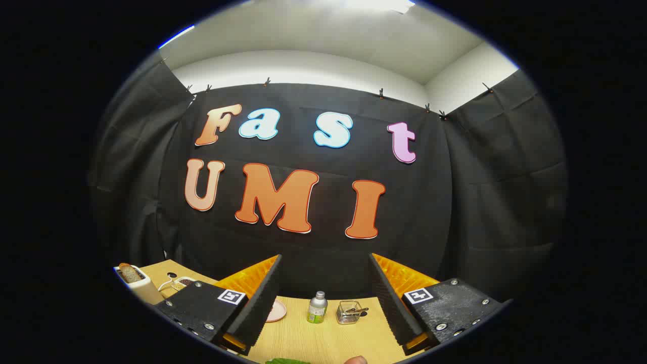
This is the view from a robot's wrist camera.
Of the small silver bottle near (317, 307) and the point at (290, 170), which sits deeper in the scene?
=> The point at (290, 170).
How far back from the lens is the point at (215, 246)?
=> 66.5 cm.
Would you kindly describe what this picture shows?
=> A fisheye view shows a two-jawed gripper over a wooden table with a few small items, in front of a dark curtain decorated with large colourful letters.
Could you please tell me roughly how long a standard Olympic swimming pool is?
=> 50 metres
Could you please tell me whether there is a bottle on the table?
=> Yes, there is a bottle standing on the table.
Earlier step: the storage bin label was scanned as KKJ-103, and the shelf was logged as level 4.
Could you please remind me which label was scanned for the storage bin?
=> KKJ-103
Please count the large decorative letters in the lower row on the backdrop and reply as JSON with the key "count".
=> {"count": 3}
